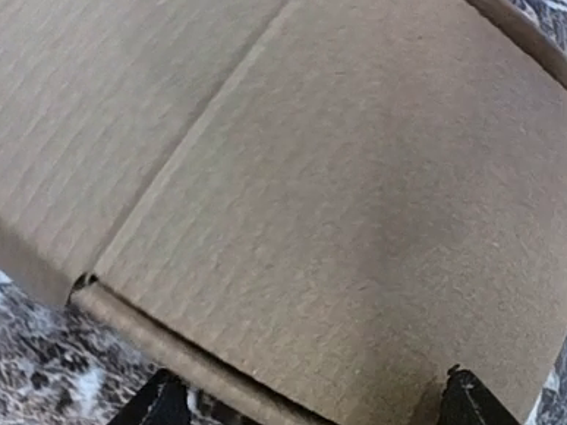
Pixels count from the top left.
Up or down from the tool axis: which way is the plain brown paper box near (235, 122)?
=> You'd move up.
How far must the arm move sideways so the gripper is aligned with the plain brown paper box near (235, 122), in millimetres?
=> 15 millimetres left or so.
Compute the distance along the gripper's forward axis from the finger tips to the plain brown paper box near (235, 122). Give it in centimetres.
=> Approx. 2.4 centimetres.
